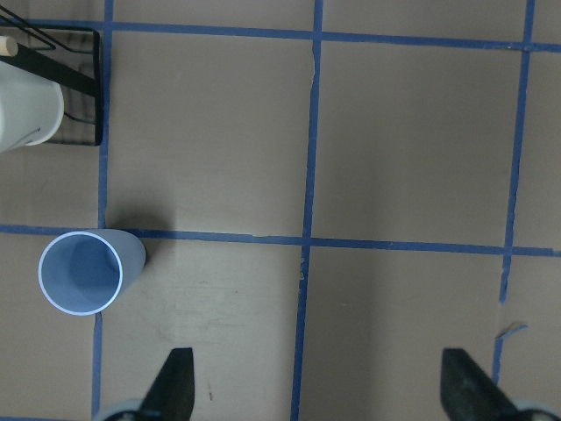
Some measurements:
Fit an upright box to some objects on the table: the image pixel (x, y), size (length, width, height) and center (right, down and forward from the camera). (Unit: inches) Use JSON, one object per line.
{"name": "blue plastic cup", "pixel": [80, 273], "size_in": [3.1, 3.1, 3.9], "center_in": [-7.4, 2.3, 17.1]}

